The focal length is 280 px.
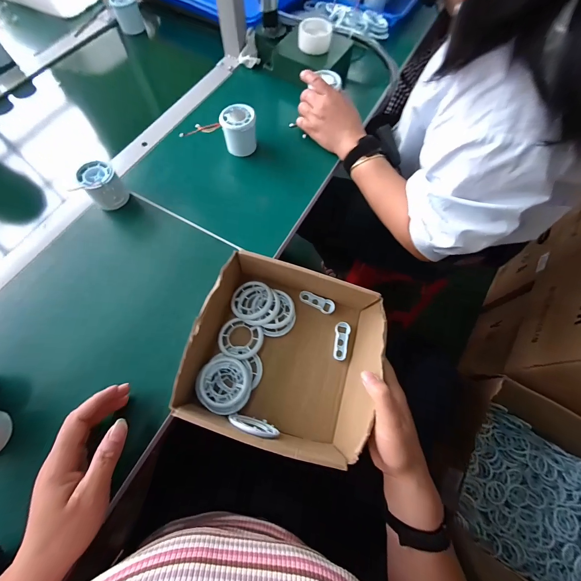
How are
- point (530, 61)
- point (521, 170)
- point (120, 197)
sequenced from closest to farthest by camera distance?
point (530, 61) → point (521, 170) → point (120, 197)

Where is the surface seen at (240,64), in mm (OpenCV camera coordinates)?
(-104, -475, 584)

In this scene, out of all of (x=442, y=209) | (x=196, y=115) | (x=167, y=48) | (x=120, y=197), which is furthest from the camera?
(x=167, y=48)

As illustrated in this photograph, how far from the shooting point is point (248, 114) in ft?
1.48

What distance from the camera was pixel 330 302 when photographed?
1.284 feet

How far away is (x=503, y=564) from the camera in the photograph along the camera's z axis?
0.71m

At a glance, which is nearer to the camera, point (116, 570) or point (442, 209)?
point (116, 570)

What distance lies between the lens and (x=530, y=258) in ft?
3.31

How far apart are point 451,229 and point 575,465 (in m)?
0.86

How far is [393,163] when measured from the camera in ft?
1.59

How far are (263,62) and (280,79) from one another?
1.76 inches

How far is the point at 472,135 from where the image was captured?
32.4cm

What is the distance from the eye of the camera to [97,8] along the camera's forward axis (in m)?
0.64

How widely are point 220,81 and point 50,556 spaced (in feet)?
2.41

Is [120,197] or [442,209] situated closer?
[442,209]

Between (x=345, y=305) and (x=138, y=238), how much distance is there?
38.2cm

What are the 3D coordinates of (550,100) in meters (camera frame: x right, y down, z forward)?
(0.252, -0.184, 0.270)

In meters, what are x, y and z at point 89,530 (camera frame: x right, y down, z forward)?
(-0.175, 0.209, 0.243)

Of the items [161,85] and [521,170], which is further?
[161,85]

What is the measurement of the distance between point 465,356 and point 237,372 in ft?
3.36

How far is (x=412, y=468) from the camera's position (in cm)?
28.0

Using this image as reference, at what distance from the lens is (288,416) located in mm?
344

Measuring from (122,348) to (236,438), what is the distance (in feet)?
1.28
